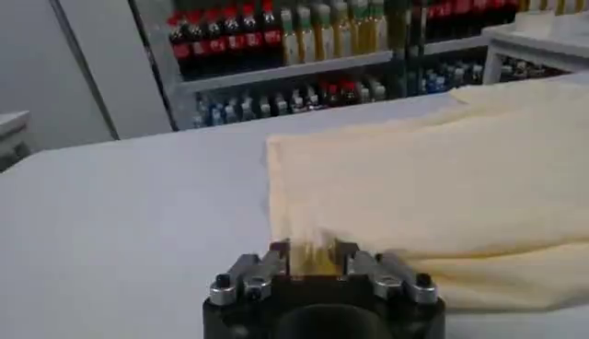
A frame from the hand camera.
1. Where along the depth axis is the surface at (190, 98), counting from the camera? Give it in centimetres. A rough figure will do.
Roughly 140 centimetres from the viewpoint.
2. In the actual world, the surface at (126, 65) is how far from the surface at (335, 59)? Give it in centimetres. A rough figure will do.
Somewhere around 126 centimetres.
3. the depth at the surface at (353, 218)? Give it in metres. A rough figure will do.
The depth is 0.29 metres.
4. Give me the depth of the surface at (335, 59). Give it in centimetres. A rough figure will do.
Roughly 123 centimetres.
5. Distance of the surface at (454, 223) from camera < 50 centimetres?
Yes
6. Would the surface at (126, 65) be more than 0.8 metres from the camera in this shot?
Yes
